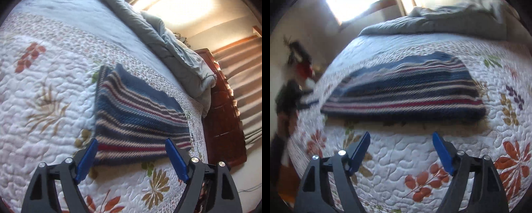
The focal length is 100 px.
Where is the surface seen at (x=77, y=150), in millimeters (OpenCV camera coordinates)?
(-93, 74, 149)

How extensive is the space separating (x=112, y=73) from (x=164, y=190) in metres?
0.392

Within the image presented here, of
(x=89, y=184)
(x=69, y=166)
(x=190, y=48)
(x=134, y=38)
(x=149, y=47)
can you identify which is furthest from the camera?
(x=190, y=48)

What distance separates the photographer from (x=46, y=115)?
5.19 inches

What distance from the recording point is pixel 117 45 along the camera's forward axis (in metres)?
0.408

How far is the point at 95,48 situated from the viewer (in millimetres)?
296

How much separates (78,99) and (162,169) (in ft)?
0.994

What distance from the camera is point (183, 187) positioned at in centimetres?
33.4

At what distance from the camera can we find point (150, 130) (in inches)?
9.99

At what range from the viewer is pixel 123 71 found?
30.6cm

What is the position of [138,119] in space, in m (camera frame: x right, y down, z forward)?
(0.016, 0.030, 0.240)

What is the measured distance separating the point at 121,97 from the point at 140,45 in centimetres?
51.1

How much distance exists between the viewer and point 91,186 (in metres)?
0.130

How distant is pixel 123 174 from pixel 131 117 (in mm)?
129

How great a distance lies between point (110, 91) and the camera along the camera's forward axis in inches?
8.33

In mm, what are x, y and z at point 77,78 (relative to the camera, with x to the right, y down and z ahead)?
(-121, -65, 208)

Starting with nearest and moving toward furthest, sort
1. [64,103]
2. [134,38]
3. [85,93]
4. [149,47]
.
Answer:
1. [64,103]
2. [85,93]
3. [134,38]
4. [149,47]

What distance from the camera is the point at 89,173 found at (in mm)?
140

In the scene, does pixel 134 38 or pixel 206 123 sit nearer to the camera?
pixel 134 38

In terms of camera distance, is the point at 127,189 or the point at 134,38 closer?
the point at 127,189

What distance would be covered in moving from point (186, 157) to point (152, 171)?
0.688 feet

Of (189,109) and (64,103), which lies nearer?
(64,103)

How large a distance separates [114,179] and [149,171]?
0.114m
